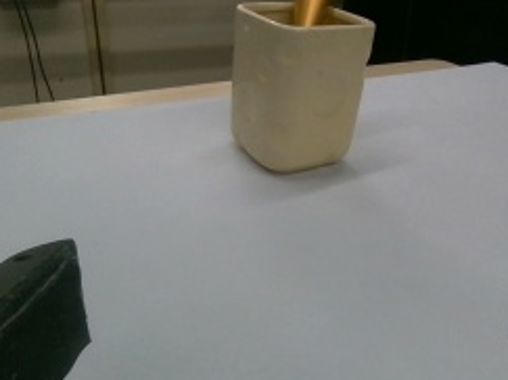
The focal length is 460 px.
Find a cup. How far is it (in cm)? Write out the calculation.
Pixel: (297, 67)
Edge pixels: (285, 172), (304, 27)
Size in the image = sqrt((304 - 285)^2 + (172 - 27)^2) = 146 px
Physical size: about 10.3 cm
Distance from the camera = focal length * physical size / size in the image = 460 * 10.3 / 146 = 32.5 cm
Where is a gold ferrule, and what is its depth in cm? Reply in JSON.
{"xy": [312, 5], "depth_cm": 33.8}
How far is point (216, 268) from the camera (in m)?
0.258
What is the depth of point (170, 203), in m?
0.308
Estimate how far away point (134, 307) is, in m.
0.228
